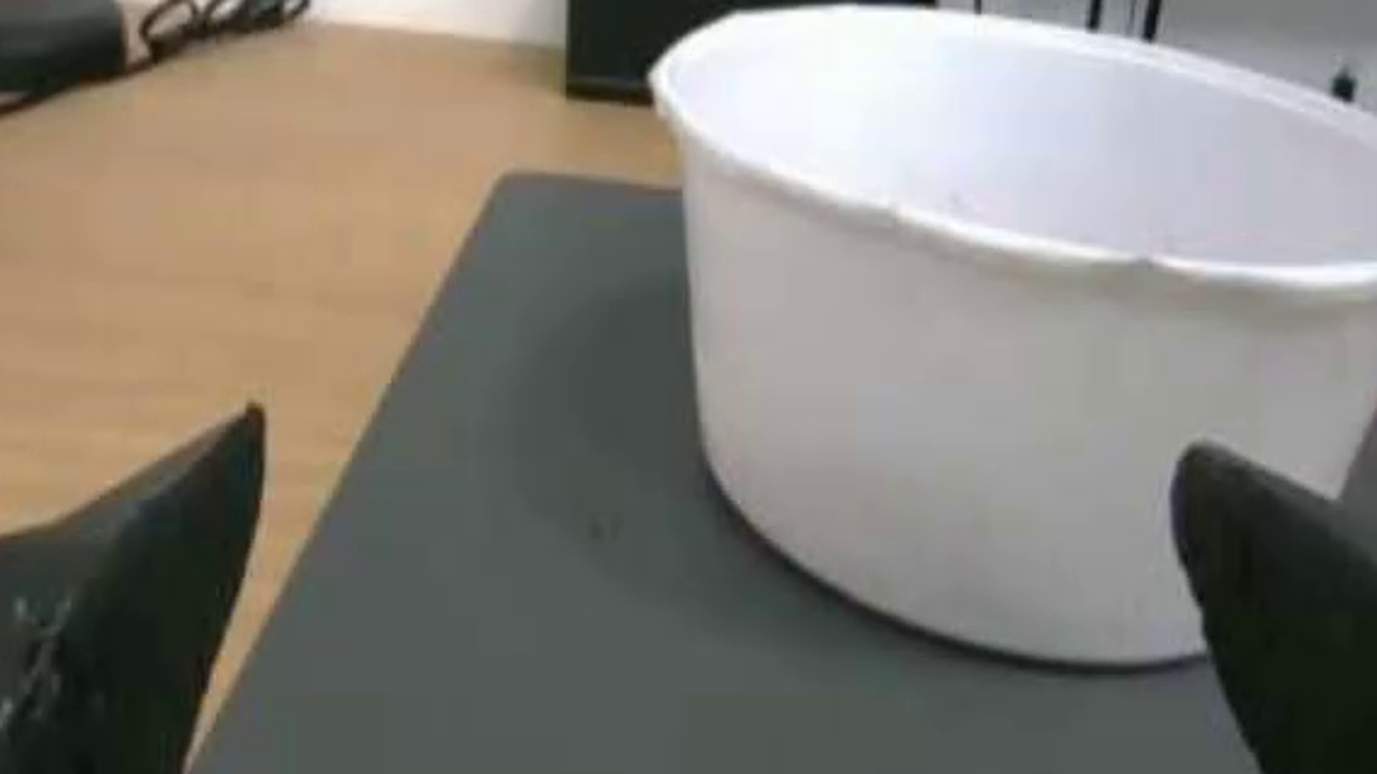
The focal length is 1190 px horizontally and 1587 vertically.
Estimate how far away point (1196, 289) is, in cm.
26.3
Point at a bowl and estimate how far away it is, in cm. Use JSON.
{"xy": [1009, 258], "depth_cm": 26.4}
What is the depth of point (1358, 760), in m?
0.098
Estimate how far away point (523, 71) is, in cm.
77.4
